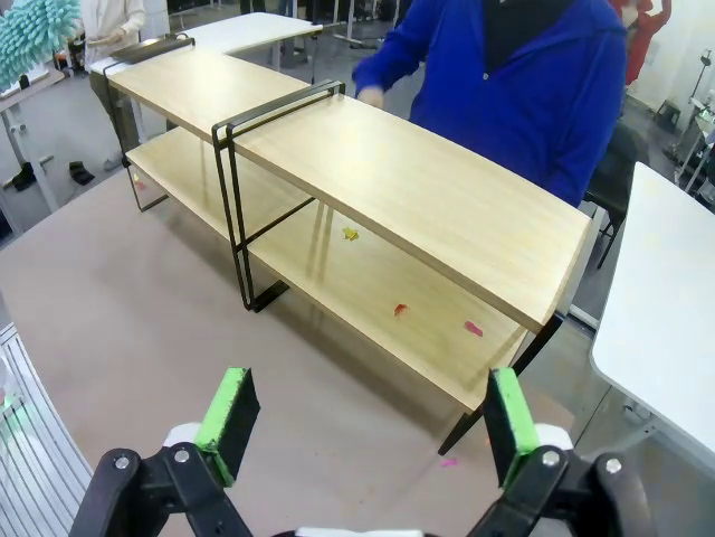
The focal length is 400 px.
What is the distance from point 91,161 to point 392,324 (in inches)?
104.90

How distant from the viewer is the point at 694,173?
248.8 cm

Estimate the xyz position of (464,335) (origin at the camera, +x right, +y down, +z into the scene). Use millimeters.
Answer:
(138, 76, 511)

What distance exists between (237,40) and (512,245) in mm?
1827

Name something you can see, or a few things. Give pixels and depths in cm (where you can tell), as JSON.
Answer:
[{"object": "duster", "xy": [32, 33]}, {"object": "shelves", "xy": [426, 179], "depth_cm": 42.4}]

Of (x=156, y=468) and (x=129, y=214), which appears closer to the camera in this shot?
(x=156, y=468)

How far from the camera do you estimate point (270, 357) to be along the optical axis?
0.645 m

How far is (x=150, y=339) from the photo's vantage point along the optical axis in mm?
638

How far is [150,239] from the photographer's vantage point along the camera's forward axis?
31.11 inches

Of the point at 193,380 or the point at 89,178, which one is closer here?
the point at 193,380

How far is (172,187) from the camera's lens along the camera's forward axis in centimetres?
66.0

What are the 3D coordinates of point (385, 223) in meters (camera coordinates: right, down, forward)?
(0.025, -0.049, 0.371)

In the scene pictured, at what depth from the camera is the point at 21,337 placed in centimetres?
59.3

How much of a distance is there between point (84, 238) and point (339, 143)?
689 millimetres

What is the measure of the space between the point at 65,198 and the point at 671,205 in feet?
10.010

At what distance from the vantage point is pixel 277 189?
26.76 inches

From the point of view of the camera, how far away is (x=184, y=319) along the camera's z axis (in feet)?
2.212

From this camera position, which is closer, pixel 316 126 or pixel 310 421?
pixel 316 126
